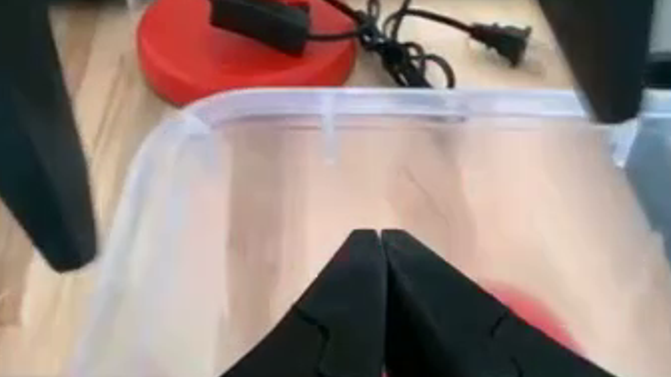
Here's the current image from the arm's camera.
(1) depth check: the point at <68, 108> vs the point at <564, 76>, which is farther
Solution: The point at <564, 76>
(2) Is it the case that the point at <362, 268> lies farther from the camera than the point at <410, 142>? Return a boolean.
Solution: False
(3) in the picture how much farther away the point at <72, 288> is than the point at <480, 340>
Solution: 24.7cm
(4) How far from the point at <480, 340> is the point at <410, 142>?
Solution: 32.3cm
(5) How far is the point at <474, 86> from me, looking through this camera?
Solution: 41.6cm
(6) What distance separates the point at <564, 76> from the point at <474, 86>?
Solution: 6.5cm
